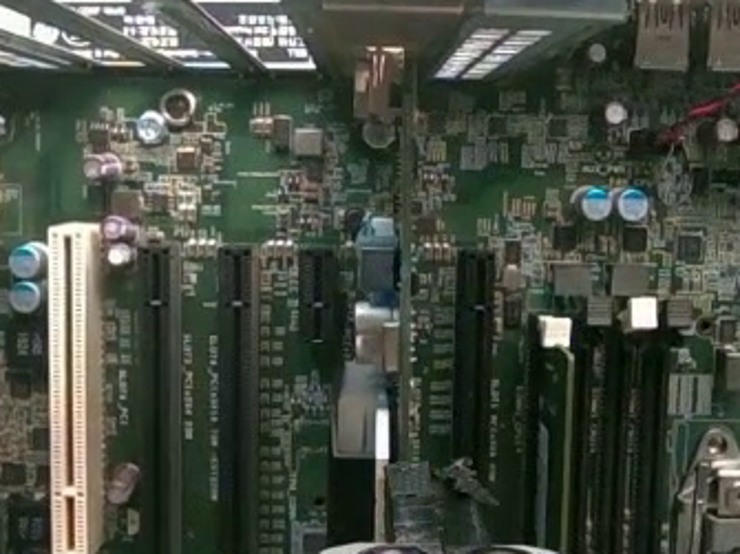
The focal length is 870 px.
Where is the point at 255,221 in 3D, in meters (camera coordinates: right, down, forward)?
(-0.030, -0.015, 0.227)

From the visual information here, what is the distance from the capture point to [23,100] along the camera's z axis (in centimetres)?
22.2

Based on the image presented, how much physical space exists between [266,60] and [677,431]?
0.478ft

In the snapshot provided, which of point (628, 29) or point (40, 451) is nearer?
point (628, 29)

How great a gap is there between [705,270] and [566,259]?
0.123 feet

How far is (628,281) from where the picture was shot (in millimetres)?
226

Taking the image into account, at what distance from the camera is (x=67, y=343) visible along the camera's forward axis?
0.22 meters

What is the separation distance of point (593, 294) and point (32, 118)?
0.15m

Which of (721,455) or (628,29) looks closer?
(628,29)

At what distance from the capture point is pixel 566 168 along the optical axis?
226 mm

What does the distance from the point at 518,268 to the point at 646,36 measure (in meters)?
0.07

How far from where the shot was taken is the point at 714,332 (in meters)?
0.23

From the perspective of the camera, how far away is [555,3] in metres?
0.12

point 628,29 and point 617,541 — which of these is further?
point 617,541

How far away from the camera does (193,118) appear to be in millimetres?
224

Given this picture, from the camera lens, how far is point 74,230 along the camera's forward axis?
0.21 metres

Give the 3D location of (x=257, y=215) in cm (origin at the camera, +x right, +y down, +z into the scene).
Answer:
(-2.9, -1.6, 22.7)

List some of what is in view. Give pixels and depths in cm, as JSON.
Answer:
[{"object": "motherboard", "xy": [571, 301], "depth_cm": 23.0}]
